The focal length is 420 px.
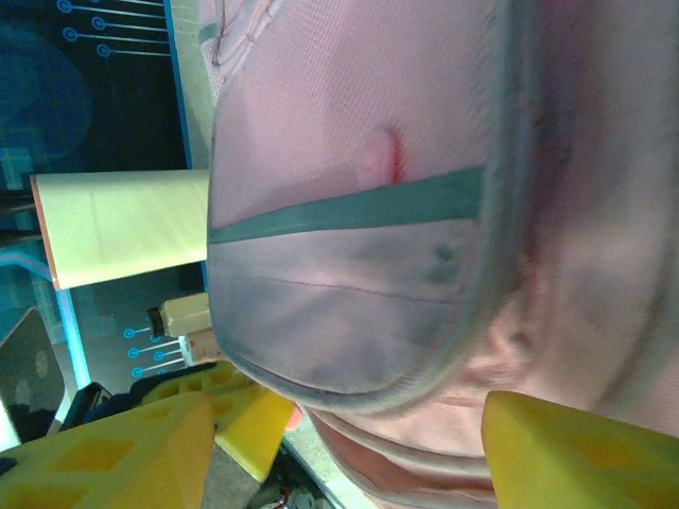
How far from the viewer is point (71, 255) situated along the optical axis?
17.93 inches

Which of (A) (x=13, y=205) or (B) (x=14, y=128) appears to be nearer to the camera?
(A) (x=13, y=205)

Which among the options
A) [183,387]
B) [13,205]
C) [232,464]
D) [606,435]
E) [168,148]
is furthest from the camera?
[168,148]

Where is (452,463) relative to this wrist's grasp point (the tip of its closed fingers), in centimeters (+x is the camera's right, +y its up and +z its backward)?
(3.7, -3.6, -5.0)

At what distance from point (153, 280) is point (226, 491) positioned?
61.4 centimetres

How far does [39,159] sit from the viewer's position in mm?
595

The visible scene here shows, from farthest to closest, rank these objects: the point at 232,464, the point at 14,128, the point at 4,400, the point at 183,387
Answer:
the point at 14,128
the point at 183,387
the point at 232,464
the point at 4,400

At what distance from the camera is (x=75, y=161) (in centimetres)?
61.9

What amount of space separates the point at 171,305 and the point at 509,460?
57.2 cm

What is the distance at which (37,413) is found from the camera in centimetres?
15.4

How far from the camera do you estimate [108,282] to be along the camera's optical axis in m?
0.674

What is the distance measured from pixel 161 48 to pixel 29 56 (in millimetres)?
177

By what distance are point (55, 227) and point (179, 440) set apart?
0.465m

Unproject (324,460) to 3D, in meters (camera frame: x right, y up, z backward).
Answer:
(-0.017, -0.207, -0.423)

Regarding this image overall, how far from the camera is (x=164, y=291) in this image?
725 millimetres

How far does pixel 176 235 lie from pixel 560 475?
523 millimetres

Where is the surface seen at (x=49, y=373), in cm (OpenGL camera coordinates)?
(-12.1, -4.8, -17.0)

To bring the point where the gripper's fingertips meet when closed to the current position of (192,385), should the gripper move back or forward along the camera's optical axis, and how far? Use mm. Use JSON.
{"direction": "forward", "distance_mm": 98}

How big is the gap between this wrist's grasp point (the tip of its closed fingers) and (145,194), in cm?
47.8

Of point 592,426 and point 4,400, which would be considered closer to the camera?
point 592,426

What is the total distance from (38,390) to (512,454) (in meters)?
0.170

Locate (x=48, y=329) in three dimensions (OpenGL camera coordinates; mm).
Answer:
(-456, -110, -640)

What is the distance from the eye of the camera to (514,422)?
77 mm

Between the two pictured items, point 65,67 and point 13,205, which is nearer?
point 13,205

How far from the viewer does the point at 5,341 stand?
14.2 centimetres

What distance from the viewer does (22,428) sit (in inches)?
5.61

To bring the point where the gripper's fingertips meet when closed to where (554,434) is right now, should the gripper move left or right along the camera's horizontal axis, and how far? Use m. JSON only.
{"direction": "right", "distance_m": 0.034}
